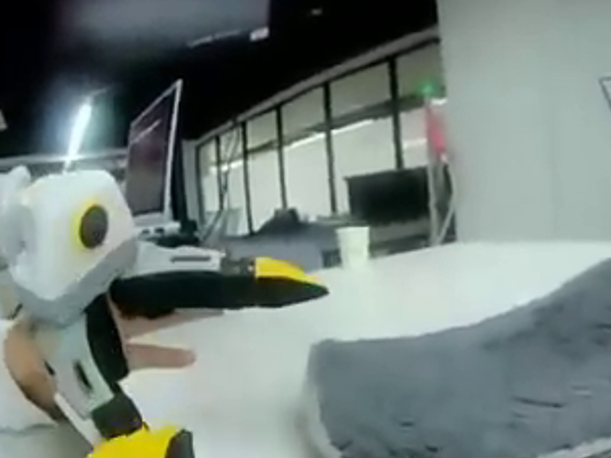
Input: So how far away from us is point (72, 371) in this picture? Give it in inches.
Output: about 7.5 inches
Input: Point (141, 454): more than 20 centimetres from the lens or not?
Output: nope
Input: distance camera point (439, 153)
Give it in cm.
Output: about 275.9 centimetres
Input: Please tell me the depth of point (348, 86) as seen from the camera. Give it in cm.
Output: about 454.0 centimetres
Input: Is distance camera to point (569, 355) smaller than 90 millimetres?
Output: nope
